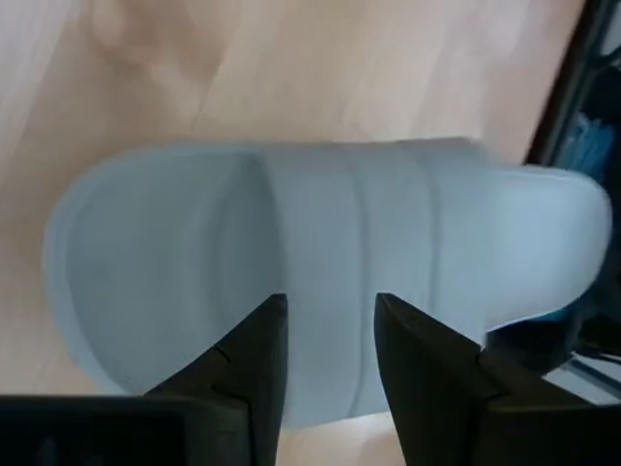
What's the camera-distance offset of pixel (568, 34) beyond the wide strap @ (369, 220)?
13.1 centimetres
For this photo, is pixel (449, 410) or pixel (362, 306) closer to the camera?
pixel (449, 410)
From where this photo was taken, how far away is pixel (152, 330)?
13.0 centimetres
